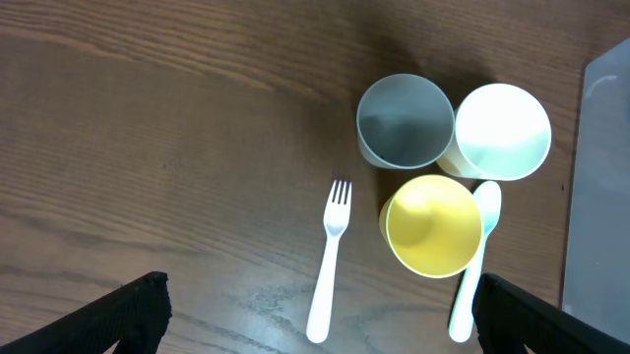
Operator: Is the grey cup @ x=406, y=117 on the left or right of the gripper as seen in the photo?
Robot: To reach the grey cup @ x=406, y=117, the hand has to go right.
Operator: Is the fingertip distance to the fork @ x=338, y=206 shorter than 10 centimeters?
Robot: No
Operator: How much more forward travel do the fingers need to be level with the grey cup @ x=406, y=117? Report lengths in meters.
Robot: Measured along the approach axis, the fingertips are short of the grey cup @ x=406, y=117 by 0.239 meters.
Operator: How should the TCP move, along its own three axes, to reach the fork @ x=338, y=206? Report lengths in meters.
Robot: In the end effector's own frame, reaching the fork @ x=338, y=206 takes a move of 0.021 meters right, 0.097 meters down and 0.208 meters forward.
